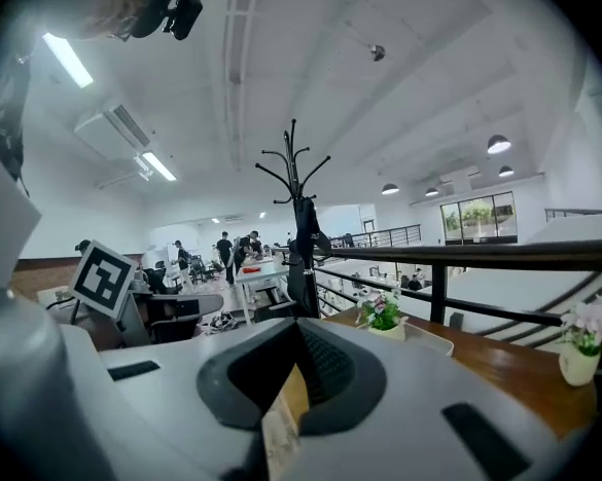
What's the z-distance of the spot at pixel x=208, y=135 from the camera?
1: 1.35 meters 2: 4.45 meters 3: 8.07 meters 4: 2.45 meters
4: 2.45 meters
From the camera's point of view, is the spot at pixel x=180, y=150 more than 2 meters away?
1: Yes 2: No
1: Yes
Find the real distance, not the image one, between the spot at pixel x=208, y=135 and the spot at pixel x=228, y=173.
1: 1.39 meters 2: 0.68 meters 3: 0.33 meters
1: 1.39 meters
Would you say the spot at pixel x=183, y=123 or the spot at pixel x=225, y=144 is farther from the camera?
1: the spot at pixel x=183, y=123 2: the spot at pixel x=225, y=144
2: the spot at pixel x=225, y=144
